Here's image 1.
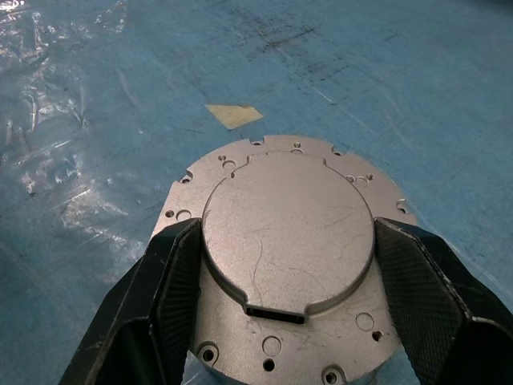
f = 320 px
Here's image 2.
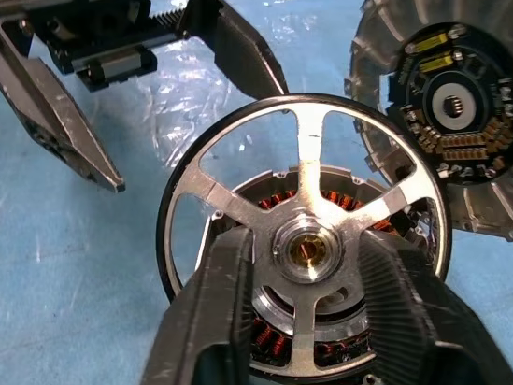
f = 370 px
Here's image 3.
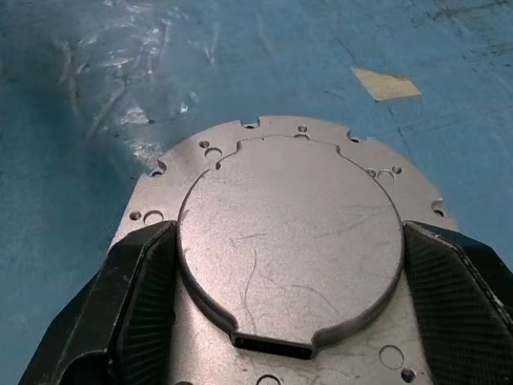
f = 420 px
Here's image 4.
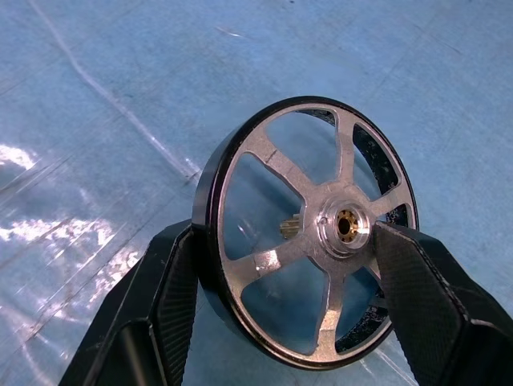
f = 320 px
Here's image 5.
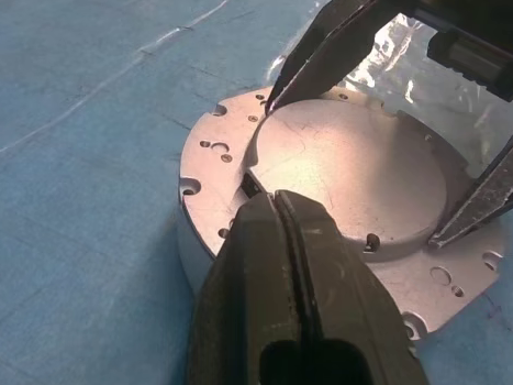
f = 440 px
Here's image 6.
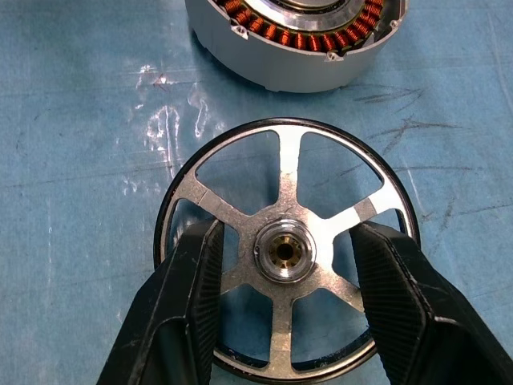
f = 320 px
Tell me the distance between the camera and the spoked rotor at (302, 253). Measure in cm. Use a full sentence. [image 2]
The depth at the spoked rotor at (302, 253) is 9.9 centimeters.
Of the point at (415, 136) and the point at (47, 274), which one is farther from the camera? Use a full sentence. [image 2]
As for the point at (47, 274) and the point at (415, 136), the farther away is the point at (47, 274).
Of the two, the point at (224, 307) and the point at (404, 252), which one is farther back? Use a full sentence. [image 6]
Of the point at (224, 307) and the point at (404, 252), the camera is farther from the point at (224, 307).
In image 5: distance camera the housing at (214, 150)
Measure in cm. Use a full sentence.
The image puts the housing at (214, 150) at a depth of 13.1 centimeters.
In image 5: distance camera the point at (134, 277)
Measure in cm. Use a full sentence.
The distance between the lens and the point at (134, 277) is 14.0 centimeters.
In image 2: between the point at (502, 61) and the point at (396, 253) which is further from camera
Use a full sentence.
Of the point at (502, 61) and the point at (396, 253), the one with the larger depth is the point at (502, 61).
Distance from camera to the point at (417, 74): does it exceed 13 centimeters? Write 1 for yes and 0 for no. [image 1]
1
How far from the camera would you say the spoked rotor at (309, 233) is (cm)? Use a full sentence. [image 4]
The distance from the camera to the spoked rotor at (309, 233) is 9.5 centimeters.
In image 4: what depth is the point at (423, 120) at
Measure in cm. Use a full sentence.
The range from the camera to the point at (423, 120) is 16.1 centimeters.
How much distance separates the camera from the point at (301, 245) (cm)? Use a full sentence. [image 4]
The z-distance from the camera to the point at (301, 245) is 9.4 centimeters.
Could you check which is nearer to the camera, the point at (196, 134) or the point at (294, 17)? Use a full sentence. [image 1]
The nearer to the camera, of the point at (196, 134) and the point at (294, 17), is the point at (196, 134).
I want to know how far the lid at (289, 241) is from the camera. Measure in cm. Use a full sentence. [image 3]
The lid at (289, 241) is at a depth of 9.3 centimeters.
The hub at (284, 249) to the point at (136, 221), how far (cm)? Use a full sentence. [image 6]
Measured point to point, the hub at (284, 249) and the point at (136, 221) are 5.5 centimeters apart.
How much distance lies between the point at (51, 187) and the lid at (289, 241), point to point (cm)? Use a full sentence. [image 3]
The distance separating the point at (51, 187) and the lid at (289, 241) is roughly 12.0 centimeters.
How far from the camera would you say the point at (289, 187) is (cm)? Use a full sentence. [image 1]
The depth of the point at (289, 187) is 10.4 centimeters.
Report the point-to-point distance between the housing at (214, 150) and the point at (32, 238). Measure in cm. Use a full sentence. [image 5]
The housing at (214, 150) and the point at (32, 238) sit about 7.0 centimeters from each other.
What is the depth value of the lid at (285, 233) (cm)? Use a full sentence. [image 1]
In camera coordinates, the lid at (285, 233) has a depth of 9.3 centimeters.
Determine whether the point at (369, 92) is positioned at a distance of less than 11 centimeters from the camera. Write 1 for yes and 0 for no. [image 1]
0
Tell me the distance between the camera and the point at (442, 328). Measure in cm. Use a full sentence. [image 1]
The point at (442, 328) lies at roughly 6.4 centimeters from the camera.
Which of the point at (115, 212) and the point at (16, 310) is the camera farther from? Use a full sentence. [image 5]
Between the point at (115, 212) and the point at (16, 310), the more distant from the lens is the point at (115, 212).
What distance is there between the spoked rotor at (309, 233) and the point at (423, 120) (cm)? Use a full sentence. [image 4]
Between the spoked rotor at (309, 233) and the point at (423, 120), the distance is 10.8 centimeters.
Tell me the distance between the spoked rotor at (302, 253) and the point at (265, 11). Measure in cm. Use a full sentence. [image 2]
From the spoked rotor at (302, 253) to the point at (265, 11) it is 31.3 centimeters.
